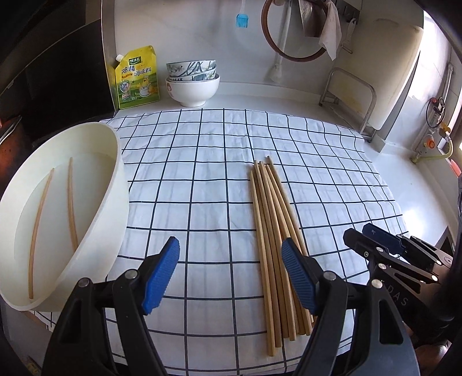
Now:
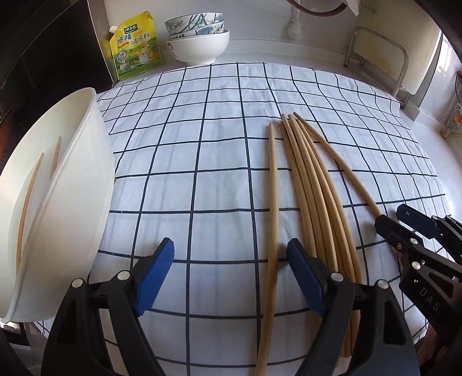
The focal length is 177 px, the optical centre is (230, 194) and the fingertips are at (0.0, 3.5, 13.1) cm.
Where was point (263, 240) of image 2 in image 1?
[236, 250]
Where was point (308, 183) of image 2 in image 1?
[268, 213]
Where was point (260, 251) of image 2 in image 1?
[234, 258]
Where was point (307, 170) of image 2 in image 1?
[268, 203]
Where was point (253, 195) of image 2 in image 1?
[229, 220]
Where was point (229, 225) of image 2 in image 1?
[213, 240]
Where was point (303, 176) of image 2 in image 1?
[265, 208]
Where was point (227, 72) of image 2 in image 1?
[215, 118]
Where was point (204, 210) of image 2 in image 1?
[197, 229]
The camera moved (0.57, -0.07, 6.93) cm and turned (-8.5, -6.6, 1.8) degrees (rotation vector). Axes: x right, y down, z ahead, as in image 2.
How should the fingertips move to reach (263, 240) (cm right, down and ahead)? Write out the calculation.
Match in image 1: (236, 250)
Lens distortion: small
With the camera's turn undone = (236, 250) rotated by (8.5, 6.6, -1.8) degrees = (257, 222)
Parallax in y = 222 - 240 = -18 px
Pixels from centre = 222 - 194 = 28 px
Depth = (focal length * move down - pixels from centre * move ahead) / parallax = (177 * (-0.07) - 28 * 6.93) / (-18) = (-12.39 - 194.04) / (-18) = -206.43 / (-18) = 11.5 cm
Right of the camera ~ 2.2 cm
Down from the camera ~ 3.1 cm
Offset = (right, down, depth) - fingertips = (2.2, 3.1, 11.5) - (0.0, 3.5, 13.1) = (2.2, -0.4, -1.6) cm
Would closing now pinch that exact spot? maybe
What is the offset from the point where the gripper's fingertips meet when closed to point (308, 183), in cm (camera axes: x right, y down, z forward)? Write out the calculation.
Match in image 1: (268, 213)
Lens distortion: too large to triangulate
Depth ~ 13.5 cm
Right of the camera ~ 6.4 cm
Down from the camera ~ -0.8 cm
Offset = (right, down, depth) - fingertips = (6.4, -0.8, 13.5) - (0.0, 3.5, 13.1) = (6.4, -4.3, 0.4) cm
Would closing now pinch that exact spot? no
